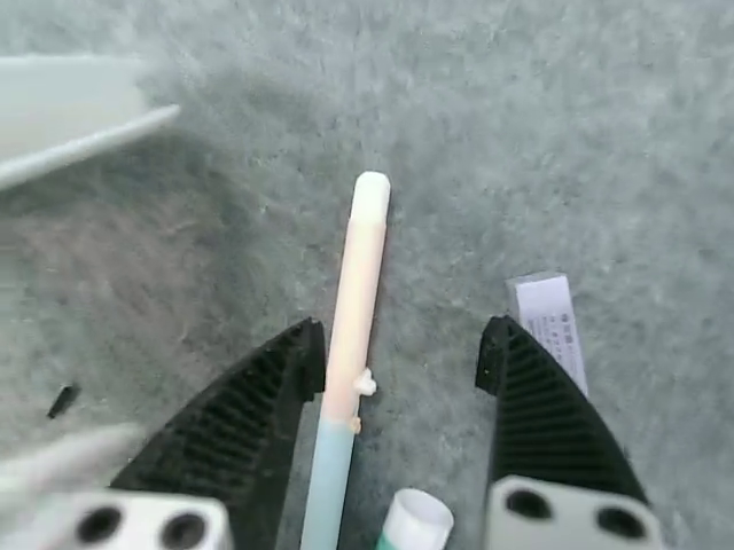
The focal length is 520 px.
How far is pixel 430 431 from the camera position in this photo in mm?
167

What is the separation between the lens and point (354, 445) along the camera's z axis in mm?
170

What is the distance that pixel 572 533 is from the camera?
0.07 metres

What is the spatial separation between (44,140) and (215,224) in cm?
5.3

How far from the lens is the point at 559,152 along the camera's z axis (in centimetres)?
15.9

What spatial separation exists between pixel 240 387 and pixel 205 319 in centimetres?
6.8

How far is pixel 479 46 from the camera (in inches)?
6.25

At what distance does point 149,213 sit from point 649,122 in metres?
0.16

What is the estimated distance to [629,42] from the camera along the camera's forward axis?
15.6cm

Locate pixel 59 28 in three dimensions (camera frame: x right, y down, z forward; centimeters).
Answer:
(-10.1, -7.9, 16.3)

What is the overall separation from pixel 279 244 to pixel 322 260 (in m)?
0.01

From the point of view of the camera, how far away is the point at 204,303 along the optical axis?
0.553ft

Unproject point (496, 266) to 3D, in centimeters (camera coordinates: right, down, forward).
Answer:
(3.8, -0.3, 16.2)

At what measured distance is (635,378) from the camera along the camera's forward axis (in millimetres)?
163
